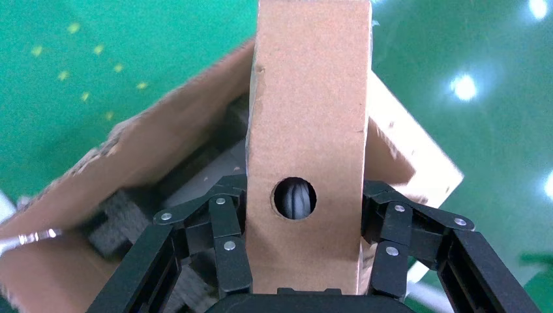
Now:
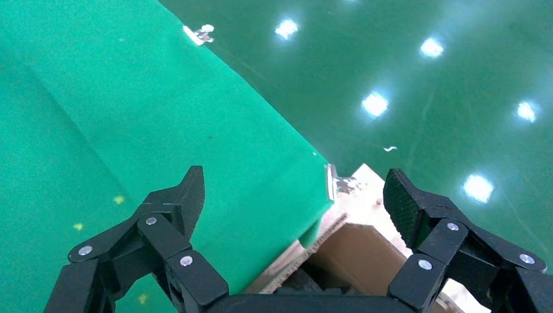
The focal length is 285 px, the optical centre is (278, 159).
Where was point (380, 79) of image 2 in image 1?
out of view
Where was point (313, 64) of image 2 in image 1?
out of view
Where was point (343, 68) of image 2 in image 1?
out of view
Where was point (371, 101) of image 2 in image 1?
out of view
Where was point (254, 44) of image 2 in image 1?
out of view
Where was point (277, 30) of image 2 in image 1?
out of view
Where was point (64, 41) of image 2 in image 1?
out of view
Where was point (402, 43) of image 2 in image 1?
out of view
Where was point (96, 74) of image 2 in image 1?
out of view
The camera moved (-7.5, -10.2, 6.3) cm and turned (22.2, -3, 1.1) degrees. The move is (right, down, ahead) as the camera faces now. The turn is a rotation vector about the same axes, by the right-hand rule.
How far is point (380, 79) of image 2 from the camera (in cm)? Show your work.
In image 1: out of view, so can't triangulate
Depth by eye ≈ 69.0 cm
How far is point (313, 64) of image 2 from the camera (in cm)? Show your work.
In image 1: out of view, so can't triangulate
Depth by eye ≈ 69.1 cm
